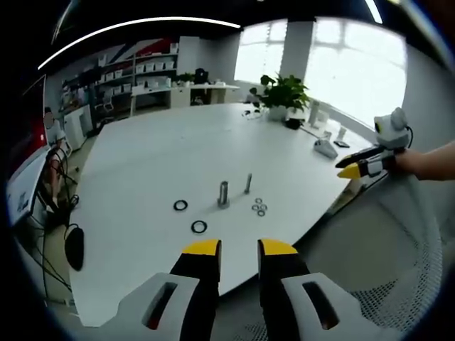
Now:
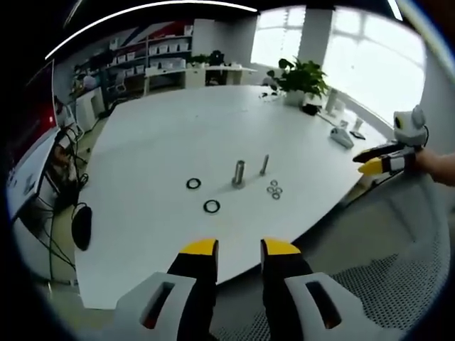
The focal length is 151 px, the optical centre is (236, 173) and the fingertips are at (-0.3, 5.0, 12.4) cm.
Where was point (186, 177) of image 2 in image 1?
[173, 199]
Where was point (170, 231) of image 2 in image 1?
[160, 252]
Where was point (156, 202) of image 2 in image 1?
[145, 223]
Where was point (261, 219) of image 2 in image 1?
[248, 236]
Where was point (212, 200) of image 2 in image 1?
[199, 221]
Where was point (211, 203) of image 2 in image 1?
[198, 224]
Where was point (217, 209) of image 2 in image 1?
[205, 230]
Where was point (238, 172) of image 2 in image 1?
[222, 192]
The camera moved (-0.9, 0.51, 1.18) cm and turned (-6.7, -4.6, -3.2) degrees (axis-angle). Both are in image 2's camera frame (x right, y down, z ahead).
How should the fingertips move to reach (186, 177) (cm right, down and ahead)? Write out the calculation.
Match in image 1: (173, 199)
Lens distortion: small
Without the rotation = (173, 199) rotated by (6.7, 4.6, 3.2) degrees = (187, 178)
Parallax in x = 187 - 186 = 1 px, too small to triangulate
Estimated depth ~ 35.9 cm
Right of the camera ~ -12.5 cm
Down from the camera ~ 1.0 cm
Offset = (right, down, depth) - fingertips = (-12.5, 1.0, 35.9) - (-0.3, 5.0, 12.4) = (-12.2, -4.0, 23.5) cm
Between the fingers? no
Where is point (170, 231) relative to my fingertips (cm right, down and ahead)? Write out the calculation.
Match in image 1: (160, 252)
Lens distortion: too large to triangulate
Estimated depth ~ 25.4 cm
Right of the camera ~ -12.7 cm
Down from the camera ~ 11.3 cm
Offset = (right, down, depth) - fingertips = (-12.7, 11.3, 25.4) - (-0.3, 5.0, 12.4) = (-12.4, 6.3, 13.0) cm
Between the fingers? no
